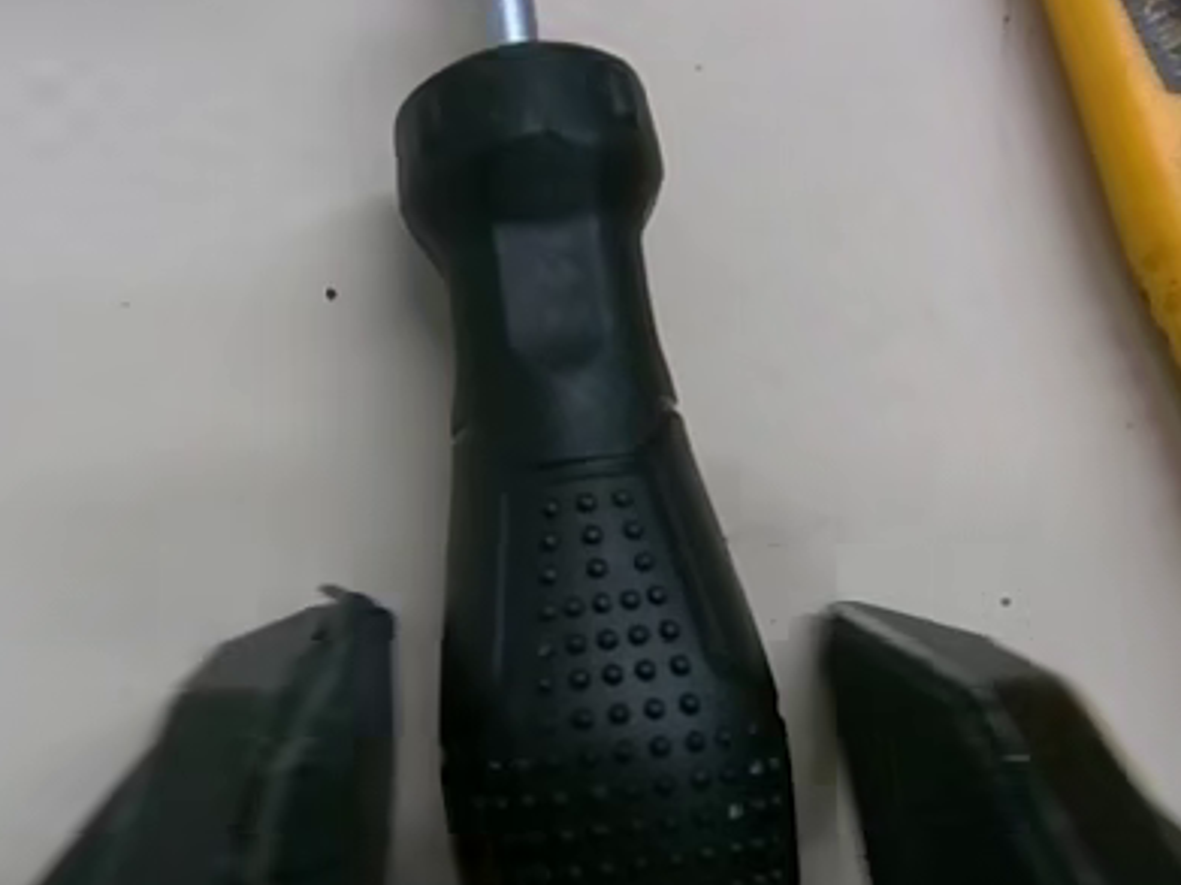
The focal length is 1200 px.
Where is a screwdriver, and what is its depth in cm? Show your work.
Position in the image: (611, 726)
Edge pixels: (449, 568), (722, 538)
Span in the image = √((722 − 449)² + (568 − 538)²) = 275 px
Actual span ≈ 2.2 cm
Distance from the camera = focal length × actual span / span in the image = 1200 × 2.2 / 275 = 9.6 cm
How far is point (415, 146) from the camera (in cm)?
9.6
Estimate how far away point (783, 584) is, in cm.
10.2
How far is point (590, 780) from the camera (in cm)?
8.8
